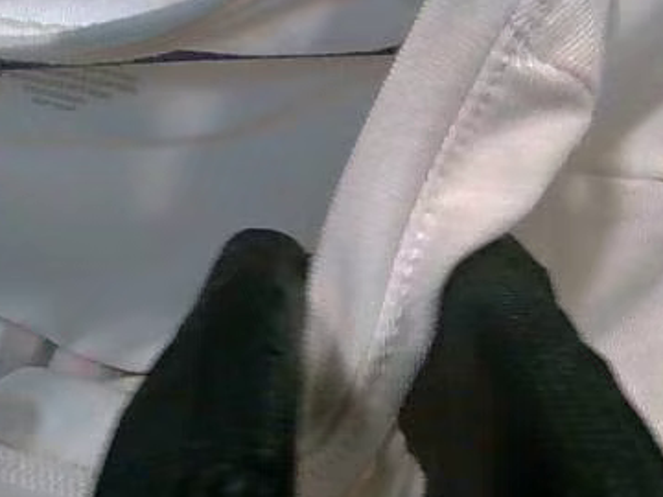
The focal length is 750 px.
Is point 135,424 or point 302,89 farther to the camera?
point 302,89

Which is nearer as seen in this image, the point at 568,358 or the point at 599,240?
the point at 568,358

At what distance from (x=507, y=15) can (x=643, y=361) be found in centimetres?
7.4

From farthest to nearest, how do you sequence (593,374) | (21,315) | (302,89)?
(21,315) > (302,89) > (593,374)

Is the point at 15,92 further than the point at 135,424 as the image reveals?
Yes

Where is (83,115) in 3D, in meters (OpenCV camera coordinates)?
(-0.044, -0.024, 0.129)

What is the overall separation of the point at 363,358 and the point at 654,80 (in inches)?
2.81

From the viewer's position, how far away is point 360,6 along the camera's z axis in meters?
0.100

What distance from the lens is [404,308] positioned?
0.075 meters

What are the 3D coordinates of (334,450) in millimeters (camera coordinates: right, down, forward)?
(0, 21, 81)

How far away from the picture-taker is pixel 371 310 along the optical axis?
0.075 meters

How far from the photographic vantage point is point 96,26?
9.9 cm

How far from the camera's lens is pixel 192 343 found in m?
0.067

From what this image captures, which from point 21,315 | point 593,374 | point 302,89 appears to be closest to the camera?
point 593,374

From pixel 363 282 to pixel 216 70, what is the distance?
0.056 m

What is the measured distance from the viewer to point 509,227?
81 millimetres

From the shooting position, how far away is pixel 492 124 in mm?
79

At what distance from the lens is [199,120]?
0.408 ft

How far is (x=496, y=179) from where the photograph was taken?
7.9 centimetres

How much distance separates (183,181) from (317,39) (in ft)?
0.136

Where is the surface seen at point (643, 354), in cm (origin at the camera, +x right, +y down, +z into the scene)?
(5.2, 1.7, 12.7)
